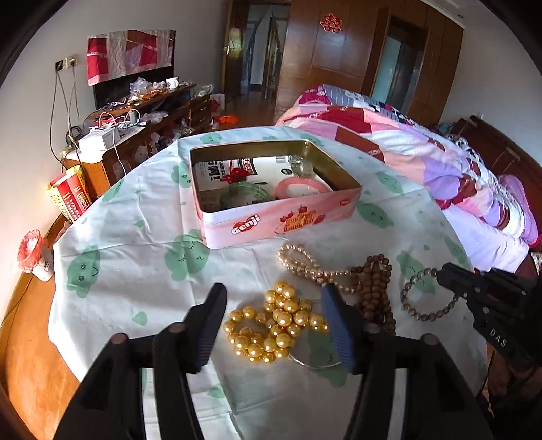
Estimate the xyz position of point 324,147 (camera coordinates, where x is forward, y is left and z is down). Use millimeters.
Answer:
(403, -108, -181)

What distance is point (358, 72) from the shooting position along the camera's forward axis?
6.809 ft

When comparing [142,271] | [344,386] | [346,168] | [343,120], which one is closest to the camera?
[344,386]

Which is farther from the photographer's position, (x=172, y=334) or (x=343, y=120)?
(x=343, y=120)

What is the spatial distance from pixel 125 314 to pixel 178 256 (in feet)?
0.26

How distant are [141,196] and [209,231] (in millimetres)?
134

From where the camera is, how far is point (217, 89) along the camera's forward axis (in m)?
2.45

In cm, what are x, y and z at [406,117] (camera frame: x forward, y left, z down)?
(144.0, -125.1, -108.4)

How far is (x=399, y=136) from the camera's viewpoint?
0.67m

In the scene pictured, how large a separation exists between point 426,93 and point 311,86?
1.73 m

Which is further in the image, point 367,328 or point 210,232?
point 210,232

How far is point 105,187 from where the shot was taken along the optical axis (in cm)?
85.4

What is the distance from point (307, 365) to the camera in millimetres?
136

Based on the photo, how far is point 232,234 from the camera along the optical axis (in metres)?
0.20

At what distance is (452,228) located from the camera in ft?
0.91

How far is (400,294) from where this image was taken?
0.626 feet

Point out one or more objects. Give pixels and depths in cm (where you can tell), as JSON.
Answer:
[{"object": "grey bracelet", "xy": [412, 304]}, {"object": "open pink tin", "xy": [271, 217], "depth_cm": 20.5}, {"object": "cloth", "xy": [135, 270], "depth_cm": 16.3}, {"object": "gold beads", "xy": [276, 321], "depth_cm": 15.0}]

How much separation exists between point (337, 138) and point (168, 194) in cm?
53.9
